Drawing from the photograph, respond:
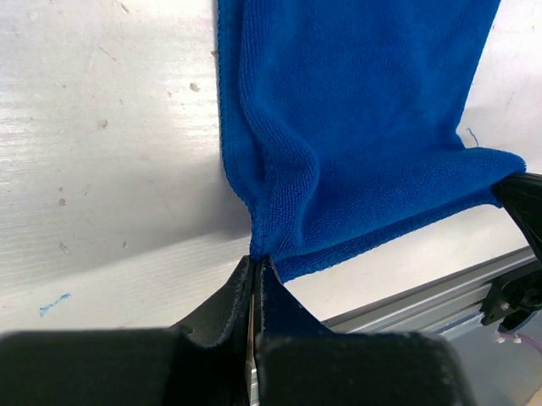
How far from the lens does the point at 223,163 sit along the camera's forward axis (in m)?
0.150

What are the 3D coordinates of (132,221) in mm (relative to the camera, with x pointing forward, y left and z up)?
(146, 64, -7)

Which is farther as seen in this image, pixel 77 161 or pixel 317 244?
pixel 317 244

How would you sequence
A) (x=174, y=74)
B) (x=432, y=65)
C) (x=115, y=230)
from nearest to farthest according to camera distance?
1. (x=174, y=74)
2. (x=115, y=230)
3. (x=432, y=65)

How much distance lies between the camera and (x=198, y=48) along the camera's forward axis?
123 mm

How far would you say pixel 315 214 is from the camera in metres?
0.153

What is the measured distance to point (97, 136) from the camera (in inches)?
4.86

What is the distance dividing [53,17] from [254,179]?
9.0 cm

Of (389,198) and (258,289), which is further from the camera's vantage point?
(389,198)

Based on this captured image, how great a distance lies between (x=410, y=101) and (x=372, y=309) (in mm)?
174

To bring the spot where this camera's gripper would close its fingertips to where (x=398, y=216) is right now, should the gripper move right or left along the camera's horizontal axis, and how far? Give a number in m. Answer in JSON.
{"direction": "right", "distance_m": 0.071}

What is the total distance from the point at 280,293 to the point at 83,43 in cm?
10.4

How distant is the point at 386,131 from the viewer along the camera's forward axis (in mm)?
176

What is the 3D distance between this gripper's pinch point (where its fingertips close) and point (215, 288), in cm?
5.2

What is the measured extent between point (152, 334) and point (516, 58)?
0.249 m

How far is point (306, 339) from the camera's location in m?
0.033

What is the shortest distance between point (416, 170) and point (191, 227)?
11.7cm

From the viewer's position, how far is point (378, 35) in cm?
14.8

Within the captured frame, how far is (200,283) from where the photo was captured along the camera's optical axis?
18.0cm

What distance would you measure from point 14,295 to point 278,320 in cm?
12.8

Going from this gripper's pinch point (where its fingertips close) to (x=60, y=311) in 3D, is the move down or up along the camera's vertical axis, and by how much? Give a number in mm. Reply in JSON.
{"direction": "down", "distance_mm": 25}

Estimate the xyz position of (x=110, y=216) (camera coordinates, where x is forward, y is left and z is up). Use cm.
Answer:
(14.0, 7.1, -0.4)

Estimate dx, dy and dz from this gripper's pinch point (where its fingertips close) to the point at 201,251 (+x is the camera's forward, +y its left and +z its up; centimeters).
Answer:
(2.1, 3.1, 0.1)

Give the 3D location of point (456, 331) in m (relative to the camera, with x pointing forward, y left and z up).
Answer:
(0.362, -0.200, -0.139)

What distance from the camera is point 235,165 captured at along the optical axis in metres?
0.150

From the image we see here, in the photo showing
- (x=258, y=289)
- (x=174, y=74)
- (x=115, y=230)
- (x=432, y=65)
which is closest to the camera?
(x=258, y=289)

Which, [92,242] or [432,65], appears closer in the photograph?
[92,242]
